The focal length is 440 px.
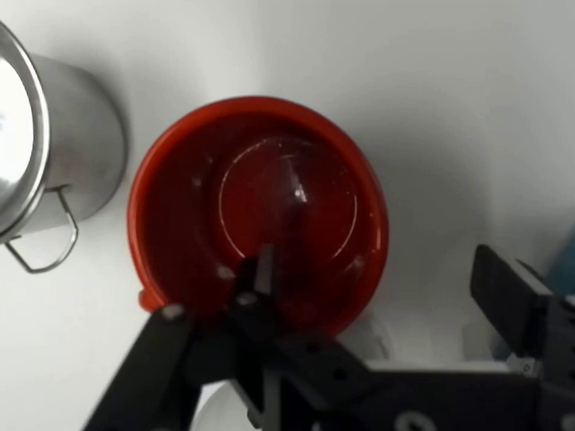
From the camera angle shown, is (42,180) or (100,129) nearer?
(42,180)

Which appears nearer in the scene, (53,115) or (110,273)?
(53,115)

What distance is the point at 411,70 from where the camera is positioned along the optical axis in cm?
22.4

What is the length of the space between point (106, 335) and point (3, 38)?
17.5 cm

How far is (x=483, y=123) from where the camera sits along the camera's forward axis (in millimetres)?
222

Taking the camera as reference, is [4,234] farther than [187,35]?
No

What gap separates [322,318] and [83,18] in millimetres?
212

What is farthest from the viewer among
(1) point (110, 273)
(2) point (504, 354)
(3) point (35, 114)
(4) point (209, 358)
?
(1) point (110, 273)

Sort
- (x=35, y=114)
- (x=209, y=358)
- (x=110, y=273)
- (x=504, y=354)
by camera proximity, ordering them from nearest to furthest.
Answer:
(x=209, y=358), (x=35, y=114), (x=504, y=354), (x=110, y=273)

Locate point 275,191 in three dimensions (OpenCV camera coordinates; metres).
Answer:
(-0.005, -0.011, 0.207)

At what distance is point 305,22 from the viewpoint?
228 millimetres

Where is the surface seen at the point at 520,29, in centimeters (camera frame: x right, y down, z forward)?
(11.3, -9.1, 21.2)

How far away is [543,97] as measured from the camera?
21.5 centimetres

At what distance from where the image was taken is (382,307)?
246mm

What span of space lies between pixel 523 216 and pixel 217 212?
156 millimetres

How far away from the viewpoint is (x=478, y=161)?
0.225 m

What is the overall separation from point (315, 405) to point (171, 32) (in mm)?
219

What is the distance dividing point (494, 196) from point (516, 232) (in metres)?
0.023

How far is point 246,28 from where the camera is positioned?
23.4 cm

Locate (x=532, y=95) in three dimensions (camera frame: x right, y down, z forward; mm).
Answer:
(121, -59, 216)

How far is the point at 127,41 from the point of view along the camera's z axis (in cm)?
24.5

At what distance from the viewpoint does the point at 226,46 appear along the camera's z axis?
23.7cm
